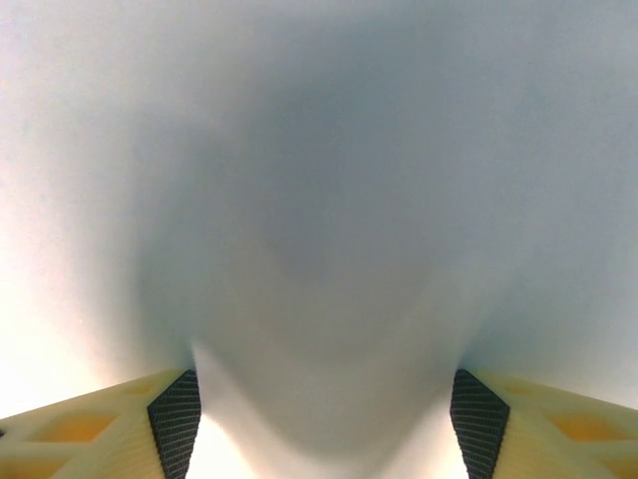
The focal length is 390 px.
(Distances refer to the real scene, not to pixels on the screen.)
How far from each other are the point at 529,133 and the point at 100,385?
11.0cm

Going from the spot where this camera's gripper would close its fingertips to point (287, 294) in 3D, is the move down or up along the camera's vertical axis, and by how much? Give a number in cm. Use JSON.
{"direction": "up", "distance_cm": 2.3}

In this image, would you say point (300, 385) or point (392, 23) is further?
point (300, 385)

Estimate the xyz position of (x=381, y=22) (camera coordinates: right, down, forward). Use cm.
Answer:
(1.1, -3.9, 6.8)

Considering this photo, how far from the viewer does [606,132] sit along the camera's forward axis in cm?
7.3

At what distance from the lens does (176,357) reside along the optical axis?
0.296ft

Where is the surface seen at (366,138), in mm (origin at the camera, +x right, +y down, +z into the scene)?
(9, -20, 74)

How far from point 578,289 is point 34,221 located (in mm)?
116

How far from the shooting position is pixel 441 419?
0.094 metres

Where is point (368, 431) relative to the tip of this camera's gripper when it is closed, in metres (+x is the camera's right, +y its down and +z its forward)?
(0.010, 0.012, 0.003)

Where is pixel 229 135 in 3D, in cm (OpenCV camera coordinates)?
(-1.7, -2.1, 7.5)

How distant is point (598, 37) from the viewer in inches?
2.68

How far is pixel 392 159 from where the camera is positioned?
0.247 feet

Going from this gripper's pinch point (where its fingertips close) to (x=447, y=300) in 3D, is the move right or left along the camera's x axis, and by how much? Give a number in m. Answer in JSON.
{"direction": "right", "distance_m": 0.026}

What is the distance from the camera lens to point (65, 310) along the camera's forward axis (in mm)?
87

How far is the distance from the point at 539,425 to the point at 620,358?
4.2cm

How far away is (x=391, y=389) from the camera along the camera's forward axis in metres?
0.092

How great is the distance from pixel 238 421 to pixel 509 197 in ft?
0.265

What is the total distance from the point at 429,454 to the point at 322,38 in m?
0.098

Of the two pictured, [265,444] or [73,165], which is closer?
[73,165]

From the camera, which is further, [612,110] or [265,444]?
[265,444]

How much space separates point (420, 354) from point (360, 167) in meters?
0.045

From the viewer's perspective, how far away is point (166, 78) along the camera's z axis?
0.235ft

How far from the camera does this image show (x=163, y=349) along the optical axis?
3.53 inches

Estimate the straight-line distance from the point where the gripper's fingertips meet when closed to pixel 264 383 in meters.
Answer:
0.015
